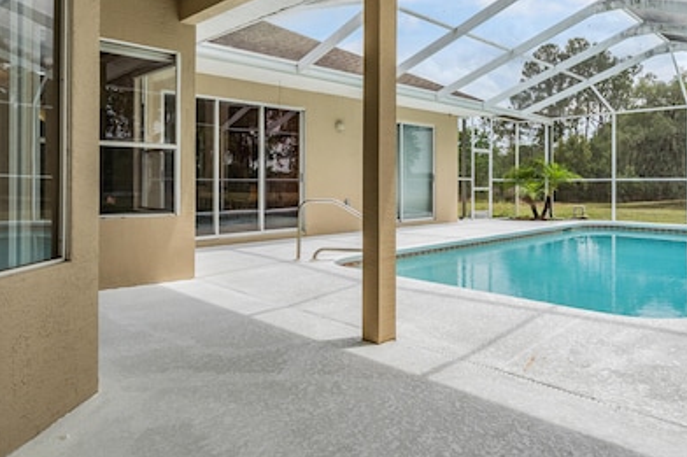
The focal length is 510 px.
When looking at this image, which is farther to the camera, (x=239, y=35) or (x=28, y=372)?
(x=239, y=35)

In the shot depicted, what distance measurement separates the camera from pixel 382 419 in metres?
2.31

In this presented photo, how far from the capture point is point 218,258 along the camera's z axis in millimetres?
7287

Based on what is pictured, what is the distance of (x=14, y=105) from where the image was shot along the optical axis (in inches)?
96.3

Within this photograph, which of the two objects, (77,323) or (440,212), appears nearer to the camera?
(77,323)

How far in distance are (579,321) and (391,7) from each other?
2.59 m

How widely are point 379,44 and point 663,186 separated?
11.5 meters

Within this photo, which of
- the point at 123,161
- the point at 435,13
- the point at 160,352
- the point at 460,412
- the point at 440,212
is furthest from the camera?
the point at 440,212

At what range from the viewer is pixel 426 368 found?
288 cm

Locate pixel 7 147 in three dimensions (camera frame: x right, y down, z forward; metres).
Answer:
(-1.40, -0.36, 2.44)

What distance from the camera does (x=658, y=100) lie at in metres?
12.1

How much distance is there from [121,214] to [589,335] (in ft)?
14.3

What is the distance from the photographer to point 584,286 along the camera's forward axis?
6.06 meters

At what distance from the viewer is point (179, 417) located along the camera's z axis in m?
2.48

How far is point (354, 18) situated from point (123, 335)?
15.7 ft

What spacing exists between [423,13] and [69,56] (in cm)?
543

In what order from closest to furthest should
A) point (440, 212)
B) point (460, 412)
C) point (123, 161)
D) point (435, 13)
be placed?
point (460, 412)
point (123, 161)
point (435, 13)
point (440, 212)

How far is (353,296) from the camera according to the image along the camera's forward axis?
4.73 meters

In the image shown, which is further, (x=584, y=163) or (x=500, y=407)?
(x=584, y=163)

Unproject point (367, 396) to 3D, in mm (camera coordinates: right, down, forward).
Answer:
(134, 807, 2557)

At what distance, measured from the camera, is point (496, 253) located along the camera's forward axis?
8.76 metres

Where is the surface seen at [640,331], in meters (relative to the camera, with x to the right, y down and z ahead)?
(2.05, 0.72, 3.29)

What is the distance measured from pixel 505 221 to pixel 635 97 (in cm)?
502
